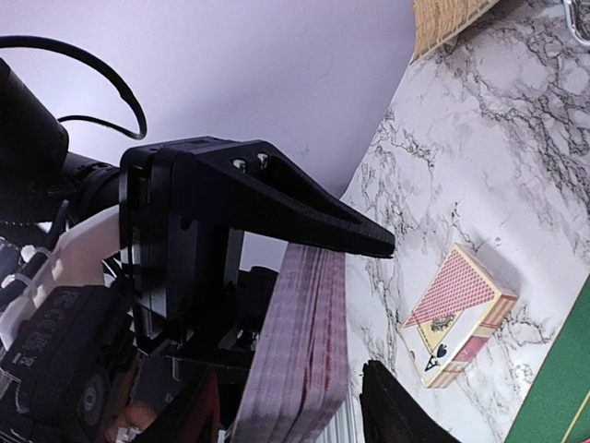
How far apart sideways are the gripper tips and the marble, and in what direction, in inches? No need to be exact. right 6
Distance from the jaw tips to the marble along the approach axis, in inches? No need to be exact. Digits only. 7
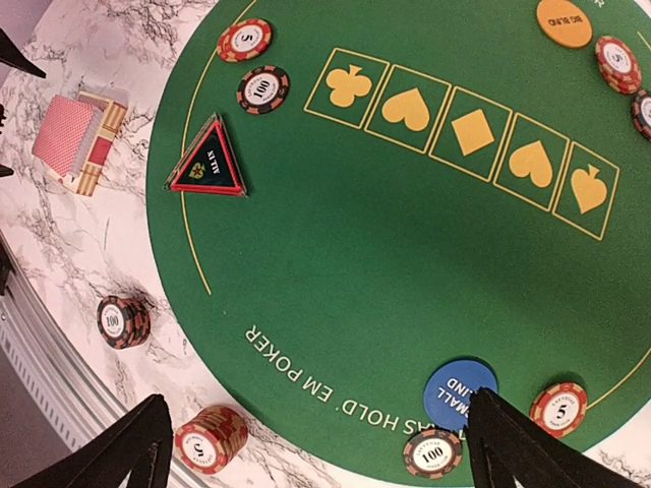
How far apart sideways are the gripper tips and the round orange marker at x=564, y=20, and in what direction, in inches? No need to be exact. right 8
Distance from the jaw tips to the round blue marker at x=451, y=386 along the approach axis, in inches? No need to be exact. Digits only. 3
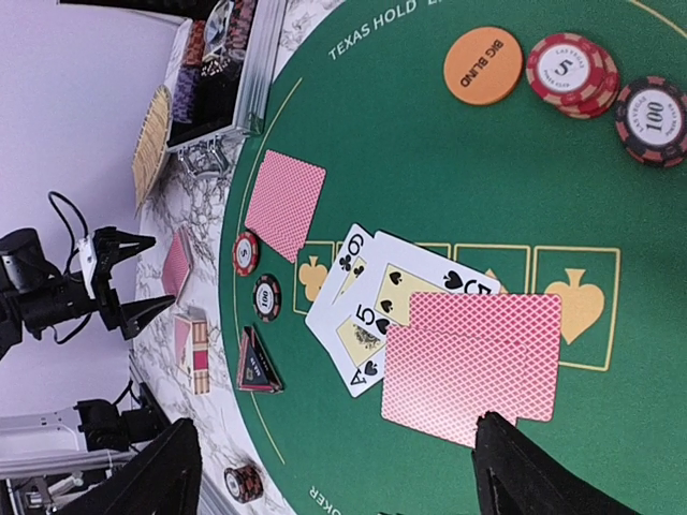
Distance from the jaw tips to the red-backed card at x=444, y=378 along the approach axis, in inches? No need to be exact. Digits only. 3
